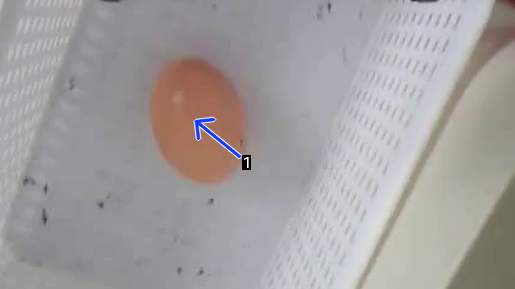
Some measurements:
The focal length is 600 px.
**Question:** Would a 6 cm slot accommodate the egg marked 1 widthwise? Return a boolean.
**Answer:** true

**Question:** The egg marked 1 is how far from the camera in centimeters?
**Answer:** 28.1

